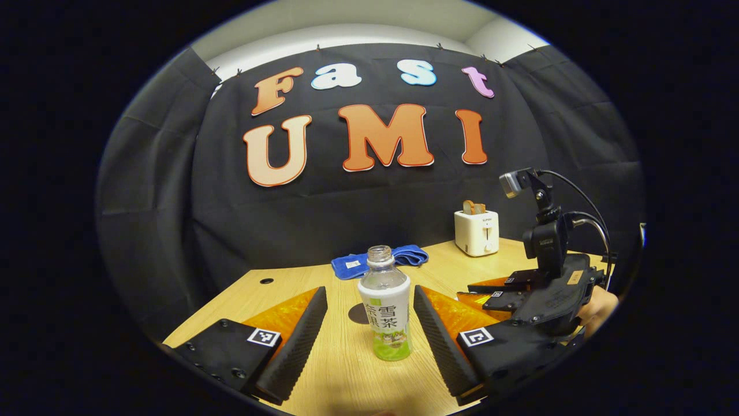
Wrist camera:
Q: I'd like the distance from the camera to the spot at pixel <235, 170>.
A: 61.8 cm
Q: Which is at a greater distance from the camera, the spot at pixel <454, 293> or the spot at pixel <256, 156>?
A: The spot at pixel <256, 156>
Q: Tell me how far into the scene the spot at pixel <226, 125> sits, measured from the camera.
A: 61.7 cm
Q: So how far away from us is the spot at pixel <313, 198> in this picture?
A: 65.7 cm
